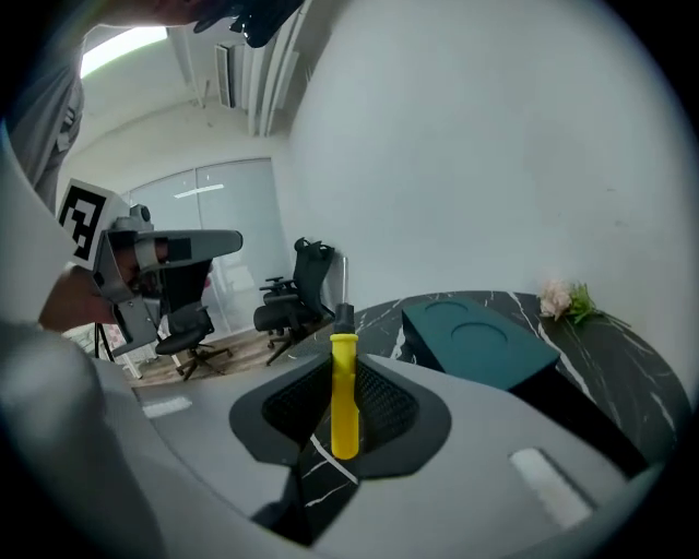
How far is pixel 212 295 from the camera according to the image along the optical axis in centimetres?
180.3

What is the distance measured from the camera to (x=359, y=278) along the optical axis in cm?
113.9

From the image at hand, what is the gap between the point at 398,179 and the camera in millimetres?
648

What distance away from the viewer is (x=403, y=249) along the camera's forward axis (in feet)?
2.456

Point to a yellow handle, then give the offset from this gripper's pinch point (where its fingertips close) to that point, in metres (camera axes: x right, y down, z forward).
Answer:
(343,392), offset (0.004, 0.024, -0.010)

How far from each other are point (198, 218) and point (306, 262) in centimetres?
158.8

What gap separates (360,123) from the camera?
0.707m

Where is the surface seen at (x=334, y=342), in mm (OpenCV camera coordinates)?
(-9, 44, 106)

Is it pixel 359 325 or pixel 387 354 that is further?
pixel 359 325

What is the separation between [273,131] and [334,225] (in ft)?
6.583

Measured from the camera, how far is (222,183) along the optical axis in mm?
1692

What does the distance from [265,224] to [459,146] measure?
225.3 centimetres

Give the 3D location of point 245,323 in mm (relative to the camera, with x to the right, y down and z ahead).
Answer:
(-1450, 676, 2065)

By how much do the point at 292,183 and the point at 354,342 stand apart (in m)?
2.437

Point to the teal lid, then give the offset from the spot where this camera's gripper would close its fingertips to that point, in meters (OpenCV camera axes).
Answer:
(481, 343), offset (0.182, 0.036, 0.067)

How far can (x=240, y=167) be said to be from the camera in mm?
1760

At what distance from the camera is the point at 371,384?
0.083 m

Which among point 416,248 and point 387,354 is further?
point 416,248

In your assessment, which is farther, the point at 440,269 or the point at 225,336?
the point at 225,336
